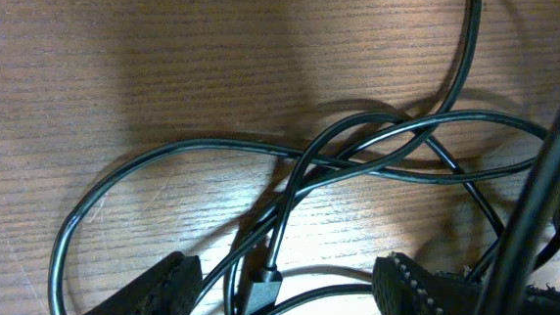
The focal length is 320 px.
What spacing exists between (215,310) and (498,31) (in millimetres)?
182

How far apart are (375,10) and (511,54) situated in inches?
2.85

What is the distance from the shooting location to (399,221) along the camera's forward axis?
0.501 ft

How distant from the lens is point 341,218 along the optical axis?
5.77 inches

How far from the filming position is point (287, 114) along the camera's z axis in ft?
0.436

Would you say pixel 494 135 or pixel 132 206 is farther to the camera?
pixel 494 135

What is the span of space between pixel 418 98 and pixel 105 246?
0.486ft

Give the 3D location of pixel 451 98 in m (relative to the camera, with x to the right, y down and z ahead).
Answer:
(0.078, -0.027, 0.141)

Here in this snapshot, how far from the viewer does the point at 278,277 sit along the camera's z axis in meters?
0.134

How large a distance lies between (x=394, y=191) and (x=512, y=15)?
0.097 meters

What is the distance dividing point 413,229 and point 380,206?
2.3cm

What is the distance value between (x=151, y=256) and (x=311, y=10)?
0.121 metres

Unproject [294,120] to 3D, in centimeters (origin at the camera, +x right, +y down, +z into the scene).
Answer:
(0.6, -1.5, 13.4)

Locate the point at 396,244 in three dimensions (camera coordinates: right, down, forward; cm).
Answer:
(5.7, 4.3, 15.5)

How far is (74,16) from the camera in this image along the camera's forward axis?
11.3cm

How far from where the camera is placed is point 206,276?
14.0cm

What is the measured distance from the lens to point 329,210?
0.145 meters

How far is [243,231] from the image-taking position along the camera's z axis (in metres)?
0.139

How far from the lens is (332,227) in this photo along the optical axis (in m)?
0.147

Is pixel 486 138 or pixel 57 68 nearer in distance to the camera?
pixel 57 68

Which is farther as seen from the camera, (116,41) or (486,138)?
(486,138)
